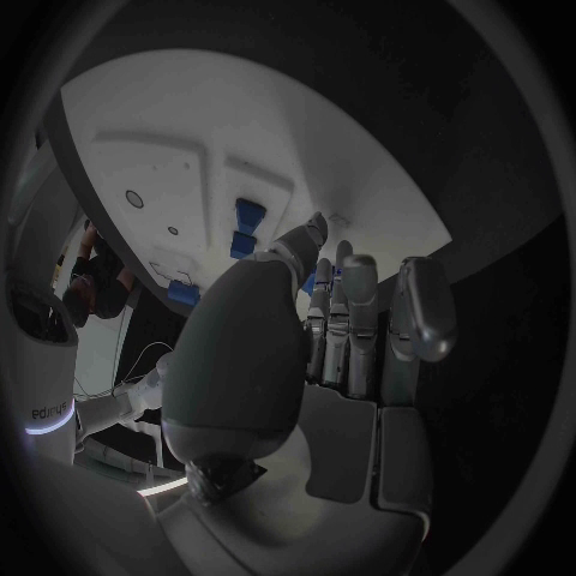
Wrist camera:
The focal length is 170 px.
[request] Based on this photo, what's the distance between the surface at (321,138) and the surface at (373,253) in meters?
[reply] roughly 0.111 m
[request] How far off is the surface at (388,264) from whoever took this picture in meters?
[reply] roughly 0.164 m
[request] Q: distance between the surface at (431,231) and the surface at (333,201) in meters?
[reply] roughly 0.099 m
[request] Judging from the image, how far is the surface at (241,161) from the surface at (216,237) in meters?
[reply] roughly 0.089 m
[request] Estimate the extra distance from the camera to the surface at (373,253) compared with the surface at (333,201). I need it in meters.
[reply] roughly 0.040 m
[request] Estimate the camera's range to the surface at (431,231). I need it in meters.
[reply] roughly 0.112 m
